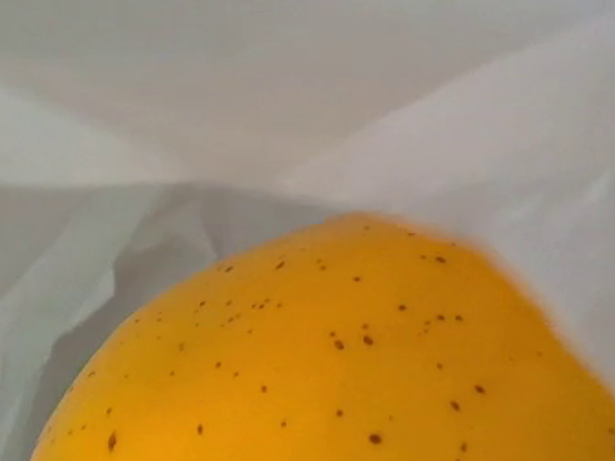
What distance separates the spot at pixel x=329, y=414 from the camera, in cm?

Approximately 6.2 cm.

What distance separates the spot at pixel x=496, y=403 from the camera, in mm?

Approximately 63 mm.

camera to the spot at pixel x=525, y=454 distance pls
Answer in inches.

Approximately 2.3 in.

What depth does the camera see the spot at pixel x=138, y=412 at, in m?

Approximately 0.068 m.

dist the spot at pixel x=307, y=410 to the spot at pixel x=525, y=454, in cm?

Approximately 1.9 cm.

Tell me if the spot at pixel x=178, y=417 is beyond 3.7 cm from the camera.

Yes.

